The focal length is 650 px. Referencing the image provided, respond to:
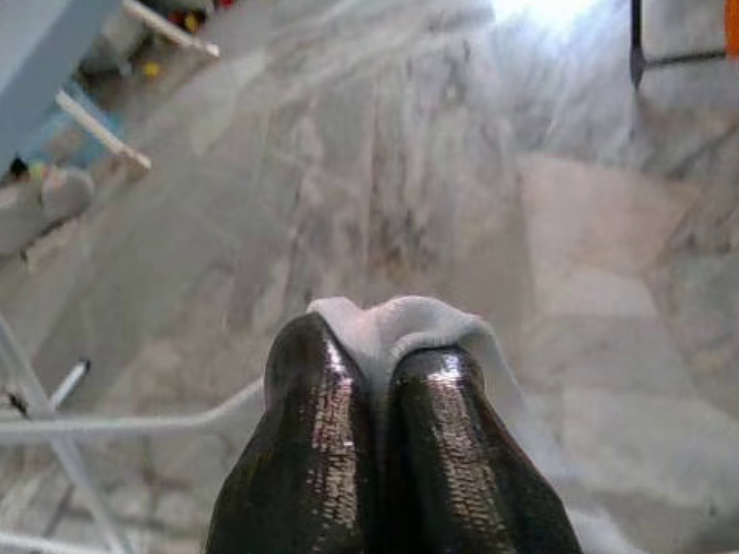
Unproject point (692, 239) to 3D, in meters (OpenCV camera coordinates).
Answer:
(0.503, -0.058, 1.037)

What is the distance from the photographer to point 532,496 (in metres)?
0.061

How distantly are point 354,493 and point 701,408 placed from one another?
946mm

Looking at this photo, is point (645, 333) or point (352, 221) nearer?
point (645, 333)

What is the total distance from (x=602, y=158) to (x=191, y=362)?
0.856 metres

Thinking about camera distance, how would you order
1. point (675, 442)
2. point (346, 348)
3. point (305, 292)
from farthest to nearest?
point (305, 292)
point (675, 442)
point (346, 348)

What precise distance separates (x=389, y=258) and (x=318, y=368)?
3.754ft

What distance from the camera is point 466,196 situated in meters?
1.250

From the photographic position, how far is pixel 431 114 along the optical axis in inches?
56.81

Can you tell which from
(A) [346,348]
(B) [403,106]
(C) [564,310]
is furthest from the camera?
(B) [403,106]

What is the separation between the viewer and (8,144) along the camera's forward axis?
540 millimetres

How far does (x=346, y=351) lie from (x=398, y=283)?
1.092 metres

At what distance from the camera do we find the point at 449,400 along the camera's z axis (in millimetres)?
71

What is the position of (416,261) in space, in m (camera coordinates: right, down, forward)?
(0.085, -0.029, 1.192)

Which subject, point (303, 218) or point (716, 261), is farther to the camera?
point (303, 218)

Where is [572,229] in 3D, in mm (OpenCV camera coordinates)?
(344, -80, 1120)

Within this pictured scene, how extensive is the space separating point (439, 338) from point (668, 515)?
87.0 centimetres

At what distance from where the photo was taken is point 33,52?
0.577m

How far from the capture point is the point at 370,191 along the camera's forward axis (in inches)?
53.31

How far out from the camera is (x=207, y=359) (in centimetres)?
121.9

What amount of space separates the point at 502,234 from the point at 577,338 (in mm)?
255

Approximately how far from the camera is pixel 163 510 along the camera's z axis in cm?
104.6

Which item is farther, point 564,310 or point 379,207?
point 379,207
